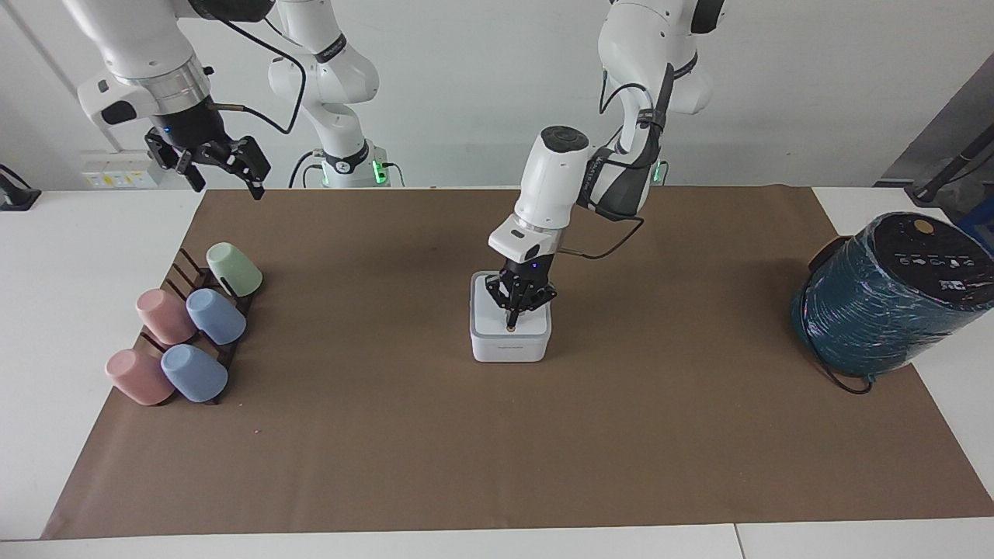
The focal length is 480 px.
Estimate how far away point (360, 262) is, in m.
1.101
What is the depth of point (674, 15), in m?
0.735
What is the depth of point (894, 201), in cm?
125.8
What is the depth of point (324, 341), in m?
0.978
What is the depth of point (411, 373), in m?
0.942
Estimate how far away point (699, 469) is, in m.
0.842
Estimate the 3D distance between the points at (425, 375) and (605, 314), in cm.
40.3
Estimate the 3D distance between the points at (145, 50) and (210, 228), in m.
0.739
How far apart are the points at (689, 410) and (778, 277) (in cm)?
42.3
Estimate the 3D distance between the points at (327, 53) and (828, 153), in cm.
202.0
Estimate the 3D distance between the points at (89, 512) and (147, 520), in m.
0.098
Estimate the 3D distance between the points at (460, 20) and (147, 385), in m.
1.306
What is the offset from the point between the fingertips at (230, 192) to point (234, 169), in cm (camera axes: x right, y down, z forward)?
4.1, -1.9, -6.3
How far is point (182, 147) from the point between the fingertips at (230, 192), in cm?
12.4
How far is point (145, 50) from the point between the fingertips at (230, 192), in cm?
24.4
